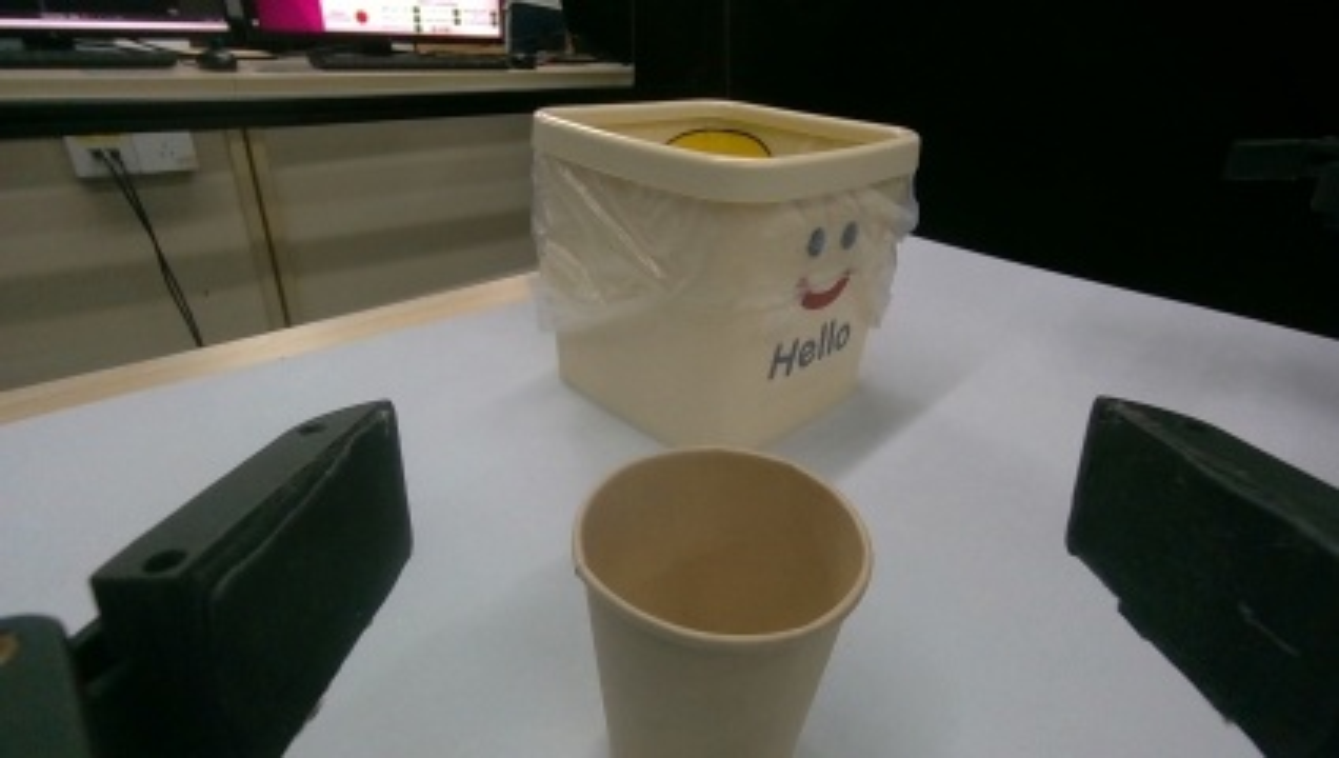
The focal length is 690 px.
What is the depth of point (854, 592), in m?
0.149
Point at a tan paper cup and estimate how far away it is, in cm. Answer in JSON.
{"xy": [721, 557], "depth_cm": 21.1}
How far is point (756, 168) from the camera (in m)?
0.265
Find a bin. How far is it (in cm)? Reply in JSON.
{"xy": [721, 222], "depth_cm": 27.6}
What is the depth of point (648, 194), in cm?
29.0
